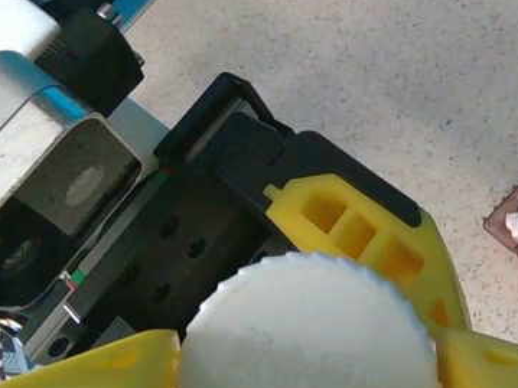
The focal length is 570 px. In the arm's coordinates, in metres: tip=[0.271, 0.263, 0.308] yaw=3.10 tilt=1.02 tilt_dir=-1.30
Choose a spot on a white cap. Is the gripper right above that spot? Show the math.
White cap: at (308, 384)
Where the gripper would land: (307, 358)
Error right in the image ~ 0.004 m
Error up in the image ~ -0.005 m
Image right, in the arm's axes = (cos(yaw), sin(yaw)) = (cos(3.10), sin(3.10)) = (-0.999, 0.042)
Image up, in the arm's axes = (-sin(yaw), cos(yaw)) = (-0.042, -0.999)
Move = error right * image right + error up * image up = 0.004 * (-0.999, 0.042) + (-0.005) * (-0.042, -0.999) = (-0.004, 0.005) m
Target = tip + move = (0.271, 0.263) + (-0.004, 0.005) = (0.267, 0.268) m
Length of the move = sqrt((-0.004)**2 + 0.005**2) = 0.006 m
Lined up (within 0.02 m)? 0.006 < 0.02, so yes
